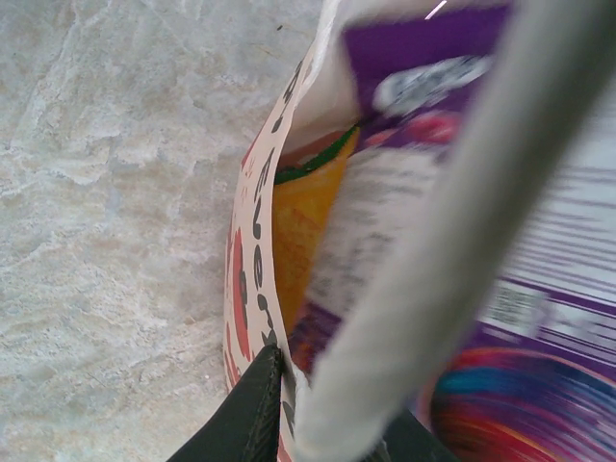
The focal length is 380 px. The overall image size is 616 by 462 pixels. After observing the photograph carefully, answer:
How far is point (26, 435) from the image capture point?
0.266 meters

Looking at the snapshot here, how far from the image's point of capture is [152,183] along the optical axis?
13.17 inches

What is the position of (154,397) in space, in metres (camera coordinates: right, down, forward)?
(-0.122, 0.132, 0.299)

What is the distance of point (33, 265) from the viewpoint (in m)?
0.290

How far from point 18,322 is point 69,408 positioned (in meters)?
0.074

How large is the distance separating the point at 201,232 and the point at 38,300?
0.439 feet

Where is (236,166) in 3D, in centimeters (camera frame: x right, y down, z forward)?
(-6.8, -6.5, 36.5)

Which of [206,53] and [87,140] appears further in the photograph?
[206,53]

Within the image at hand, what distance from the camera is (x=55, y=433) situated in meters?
0.272

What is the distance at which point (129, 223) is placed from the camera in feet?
1.052

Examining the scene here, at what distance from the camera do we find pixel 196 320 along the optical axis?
0.323 meters

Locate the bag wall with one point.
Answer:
(252, 250)

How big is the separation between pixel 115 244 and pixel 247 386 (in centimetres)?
28.2

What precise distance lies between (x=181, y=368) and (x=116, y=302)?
7.5cm

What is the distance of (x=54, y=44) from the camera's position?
0.331 m

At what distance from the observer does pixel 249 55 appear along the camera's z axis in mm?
398

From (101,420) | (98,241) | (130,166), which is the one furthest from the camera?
(130,166)

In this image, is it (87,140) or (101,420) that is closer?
(101,420)
